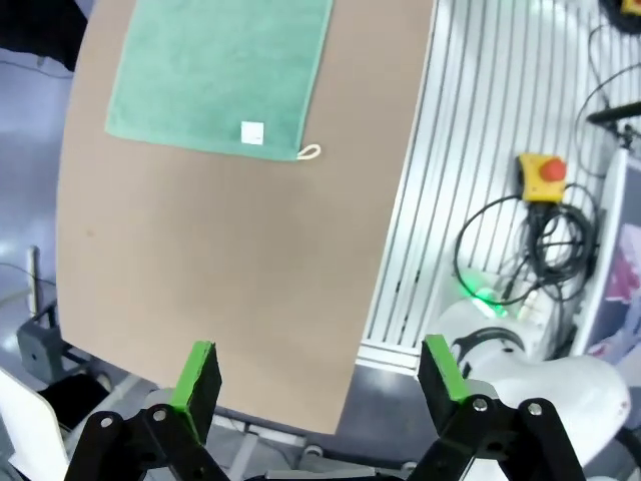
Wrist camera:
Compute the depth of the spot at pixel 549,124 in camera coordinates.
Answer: 56 centimeters
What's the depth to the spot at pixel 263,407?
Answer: 58 centimeters
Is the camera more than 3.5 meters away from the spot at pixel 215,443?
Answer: no
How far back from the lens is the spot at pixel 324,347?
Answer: 54 centimeters
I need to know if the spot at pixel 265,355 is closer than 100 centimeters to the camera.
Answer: yes
